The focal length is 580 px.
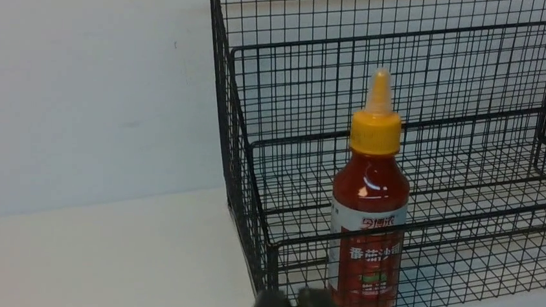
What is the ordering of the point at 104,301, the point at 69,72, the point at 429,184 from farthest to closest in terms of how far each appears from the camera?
the point at 429,184
the point at 69,72
the point at 104,301

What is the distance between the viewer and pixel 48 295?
1.630 ft

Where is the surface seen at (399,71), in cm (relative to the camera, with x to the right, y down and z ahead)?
(13.7, -8.8, 63.5)

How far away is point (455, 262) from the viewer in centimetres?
52.0

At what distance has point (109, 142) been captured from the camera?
23.66 inches

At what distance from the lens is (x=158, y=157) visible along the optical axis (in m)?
0.62

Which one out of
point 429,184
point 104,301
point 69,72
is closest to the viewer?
point 104,301

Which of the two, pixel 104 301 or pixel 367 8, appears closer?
pixel 104 301

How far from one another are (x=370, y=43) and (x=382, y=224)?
0.29m

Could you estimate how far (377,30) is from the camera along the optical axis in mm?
610

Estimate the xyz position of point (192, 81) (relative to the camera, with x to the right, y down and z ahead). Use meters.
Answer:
(-0.081, -0.071, 0.592)

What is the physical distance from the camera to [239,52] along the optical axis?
58.1 cm

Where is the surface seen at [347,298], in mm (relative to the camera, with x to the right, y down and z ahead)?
(52, 101, 400)

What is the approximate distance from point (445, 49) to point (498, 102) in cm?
10.4

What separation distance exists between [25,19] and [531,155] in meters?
0.54

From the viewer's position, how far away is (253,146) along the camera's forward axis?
414 mm

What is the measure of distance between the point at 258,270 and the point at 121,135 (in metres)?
0.24

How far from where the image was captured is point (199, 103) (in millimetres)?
605

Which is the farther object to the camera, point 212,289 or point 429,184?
point 429,184

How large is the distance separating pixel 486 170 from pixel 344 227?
0.36 metres

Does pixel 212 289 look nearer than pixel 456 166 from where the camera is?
Yes

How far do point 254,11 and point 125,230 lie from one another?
24.9cm

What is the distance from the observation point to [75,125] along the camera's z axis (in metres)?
0.58
